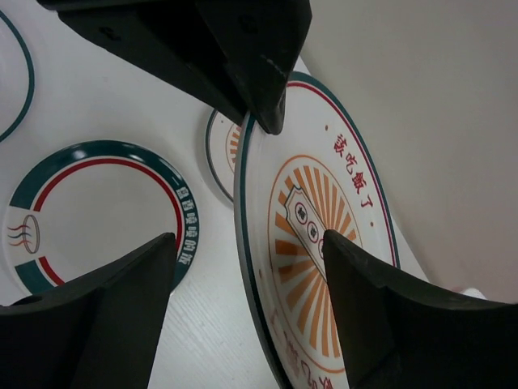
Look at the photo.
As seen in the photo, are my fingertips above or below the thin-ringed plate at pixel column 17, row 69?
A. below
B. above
A

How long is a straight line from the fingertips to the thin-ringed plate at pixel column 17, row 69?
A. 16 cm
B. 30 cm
B

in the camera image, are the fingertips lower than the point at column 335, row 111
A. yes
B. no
A

